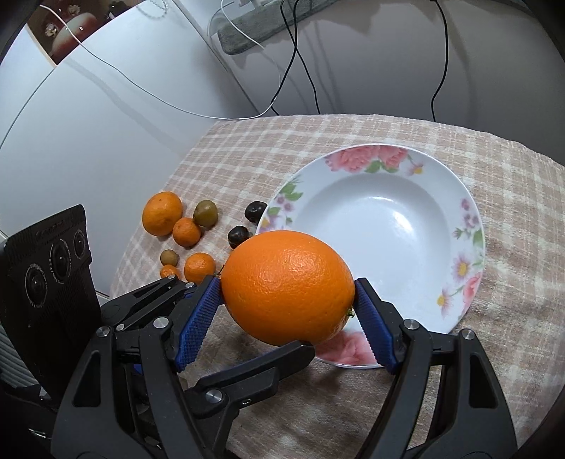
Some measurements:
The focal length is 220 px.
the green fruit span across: 3 cm
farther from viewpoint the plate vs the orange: the plate
